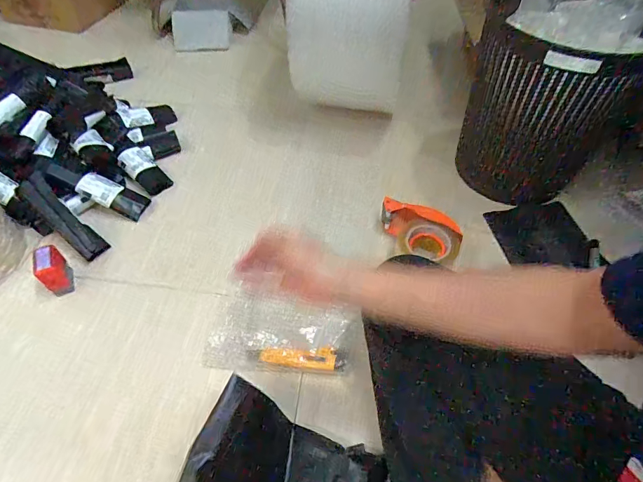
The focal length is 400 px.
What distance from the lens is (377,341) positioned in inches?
22.22

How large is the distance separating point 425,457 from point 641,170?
2.274 feet

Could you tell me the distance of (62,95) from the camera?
0.969 metres

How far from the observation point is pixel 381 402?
0.569 m

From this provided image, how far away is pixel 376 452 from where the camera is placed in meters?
0.610

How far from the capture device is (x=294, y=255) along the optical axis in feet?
1.654

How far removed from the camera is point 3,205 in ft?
2.641

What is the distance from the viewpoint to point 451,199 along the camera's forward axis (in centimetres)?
122.8

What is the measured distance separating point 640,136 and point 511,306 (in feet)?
1.831

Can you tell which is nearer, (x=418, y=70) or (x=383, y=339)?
(x=383, y=339)

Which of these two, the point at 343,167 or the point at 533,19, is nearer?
the point at 533,19

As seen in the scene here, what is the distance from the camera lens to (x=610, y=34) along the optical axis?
0.662 meters

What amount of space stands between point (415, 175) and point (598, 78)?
57.3cm

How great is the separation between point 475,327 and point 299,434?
0.985ft

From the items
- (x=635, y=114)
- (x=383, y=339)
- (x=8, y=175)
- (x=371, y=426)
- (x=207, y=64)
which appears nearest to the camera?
(x=383, y=339)

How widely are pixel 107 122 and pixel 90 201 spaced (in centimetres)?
22.9

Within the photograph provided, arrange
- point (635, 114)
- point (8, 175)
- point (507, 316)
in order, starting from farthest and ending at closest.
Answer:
point (8, 175)
point (635, 114)
point (507, 316)

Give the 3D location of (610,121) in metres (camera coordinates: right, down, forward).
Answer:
(0.525, -0.216, 0.729)

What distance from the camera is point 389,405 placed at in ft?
1.853

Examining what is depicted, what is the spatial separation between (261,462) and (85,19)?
180.7 cm

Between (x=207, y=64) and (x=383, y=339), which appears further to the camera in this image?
(x=207, y=64)

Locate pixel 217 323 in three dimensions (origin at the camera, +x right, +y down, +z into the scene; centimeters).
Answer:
(-18.5, 14.7, 71.8)

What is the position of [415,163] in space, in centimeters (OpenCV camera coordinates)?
(27.3, -22.6, 116.8)
